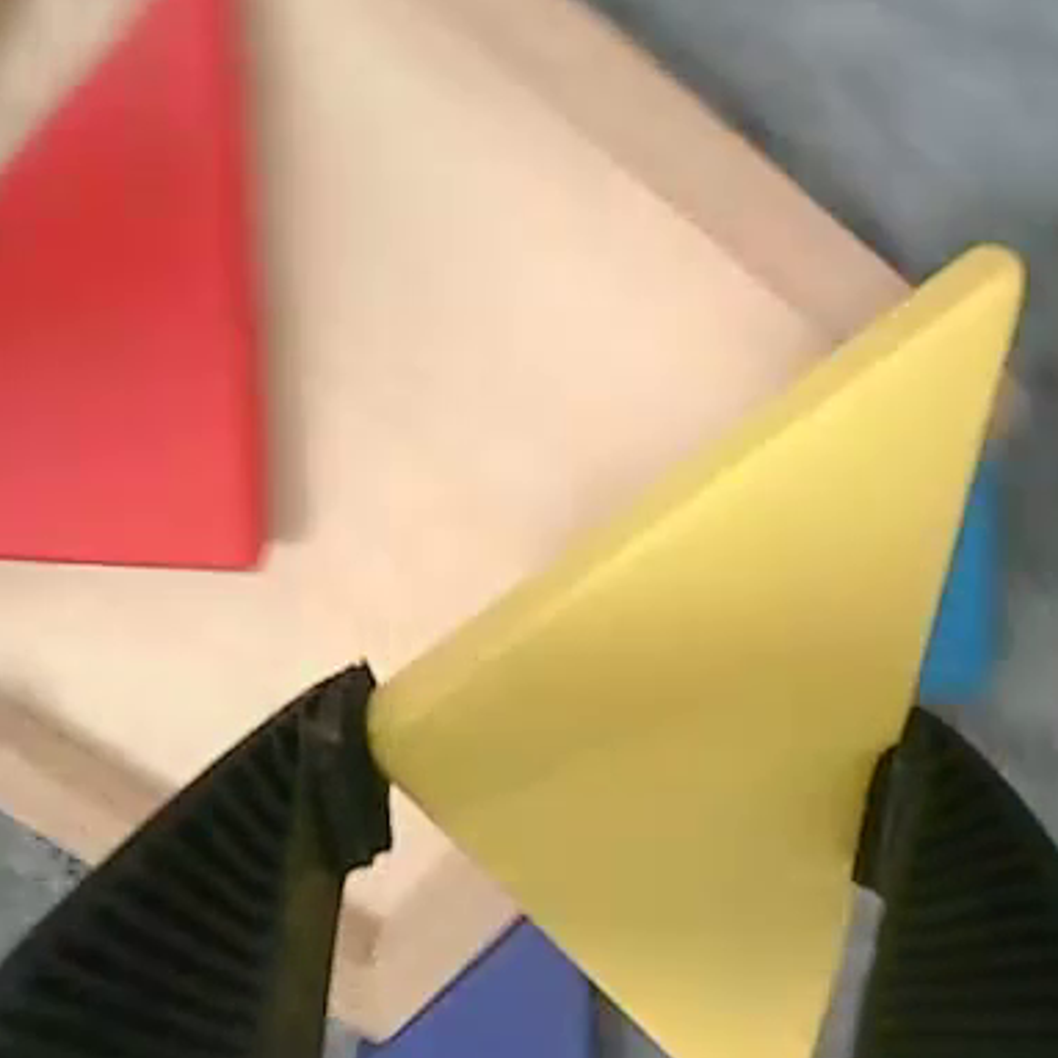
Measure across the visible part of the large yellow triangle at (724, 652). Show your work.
Physical size ~ 4.0 cm
Opposite edges: (509, 592), (913, 706)
Size in the image = sqrt((913 - 509)**2 + (706 - 592)**2) = 420 px
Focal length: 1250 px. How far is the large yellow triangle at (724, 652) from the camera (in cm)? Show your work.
Distance from the camera = focal length * physical size / size in the image = 1250 * 4.0 / 420 = 11.9 cm
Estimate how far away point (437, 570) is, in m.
0.154
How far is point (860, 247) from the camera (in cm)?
13.6
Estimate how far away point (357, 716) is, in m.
0.117
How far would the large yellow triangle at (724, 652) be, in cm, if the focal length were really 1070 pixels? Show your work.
Distance from the camera = focal length * physical size / size in the image = 1070 * 4.0 / 420 = 10.2 cm
